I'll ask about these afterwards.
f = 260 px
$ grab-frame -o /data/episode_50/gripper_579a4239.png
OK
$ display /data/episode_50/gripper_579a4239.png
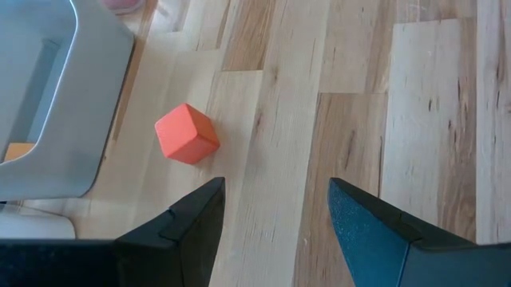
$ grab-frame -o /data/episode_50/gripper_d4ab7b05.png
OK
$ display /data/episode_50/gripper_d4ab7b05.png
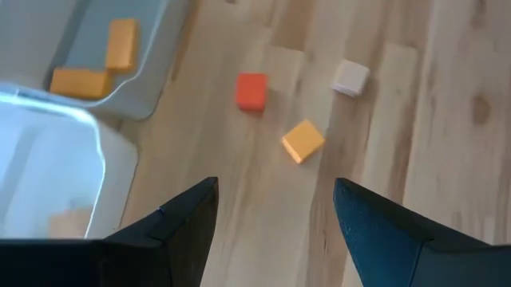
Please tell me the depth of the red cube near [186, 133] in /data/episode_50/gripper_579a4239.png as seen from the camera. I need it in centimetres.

17.4 cm

